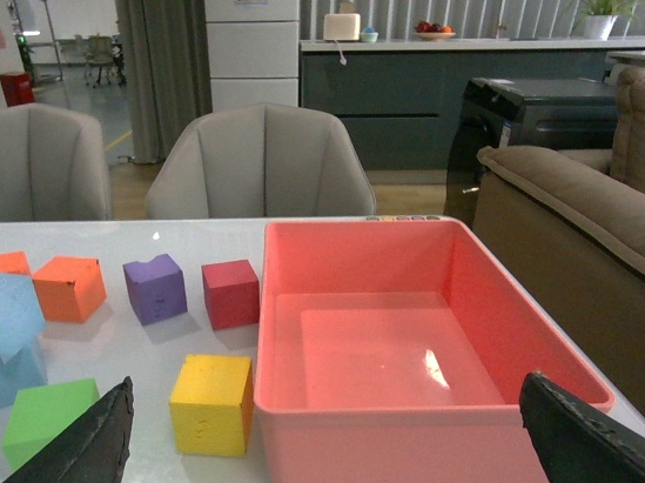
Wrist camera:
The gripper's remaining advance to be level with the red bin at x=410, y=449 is 15 centimeters.
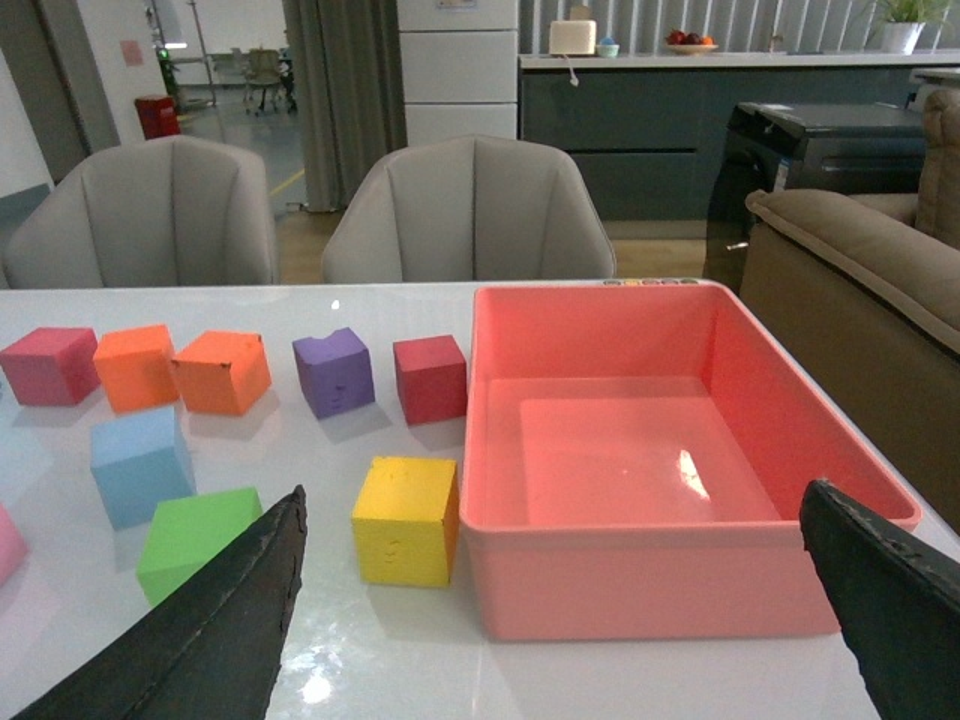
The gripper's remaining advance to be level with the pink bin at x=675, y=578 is 15 centimeters.
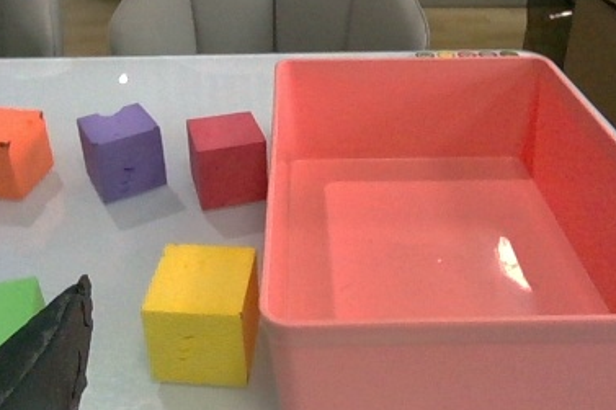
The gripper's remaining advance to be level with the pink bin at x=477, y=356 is 15 centimeters.
